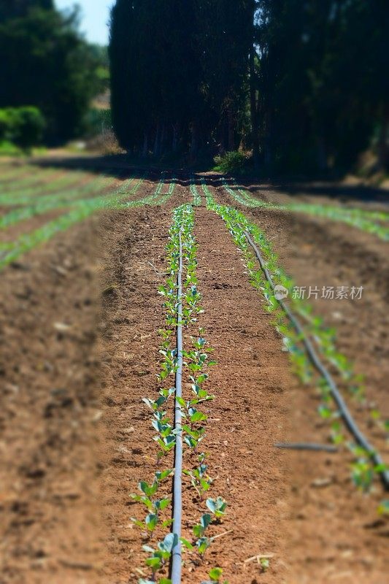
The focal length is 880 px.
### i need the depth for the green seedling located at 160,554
172.5cm.

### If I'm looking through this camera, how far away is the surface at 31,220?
93.2cm.

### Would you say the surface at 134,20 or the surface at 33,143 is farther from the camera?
The surface at 134,20.

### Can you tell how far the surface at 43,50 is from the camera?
92.2cm.

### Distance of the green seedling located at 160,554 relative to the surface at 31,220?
99.4cm.

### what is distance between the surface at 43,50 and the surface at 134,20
58.0cm.

